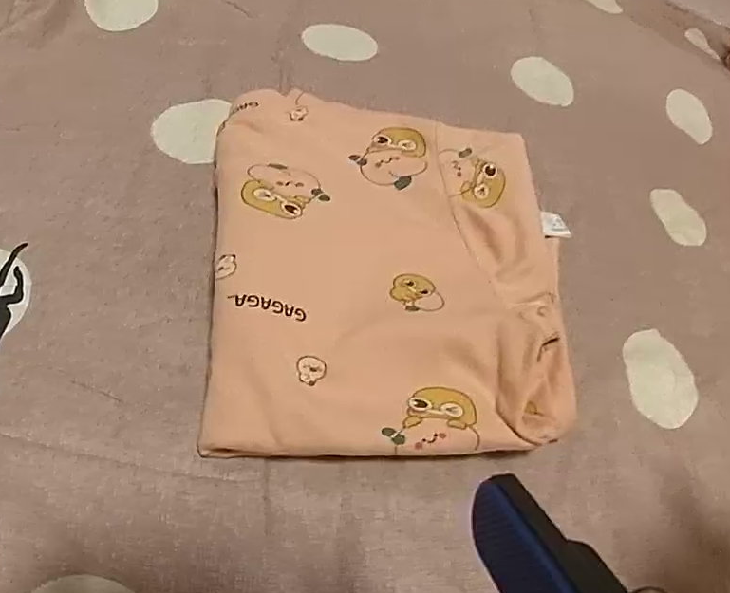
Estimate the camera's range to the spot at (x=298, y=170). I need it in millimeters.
326 mm
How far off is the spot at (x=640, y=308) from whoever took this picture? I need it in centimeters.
37 cm
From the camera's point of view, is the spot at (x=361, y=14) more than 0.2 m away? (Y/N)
Y
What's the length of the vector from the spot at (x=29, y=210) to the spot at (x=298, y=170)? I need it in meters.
0.16 m
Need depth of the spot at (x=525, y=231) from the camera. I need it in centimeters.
32 cm
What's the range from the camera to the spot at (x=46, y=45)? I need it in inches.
15 in
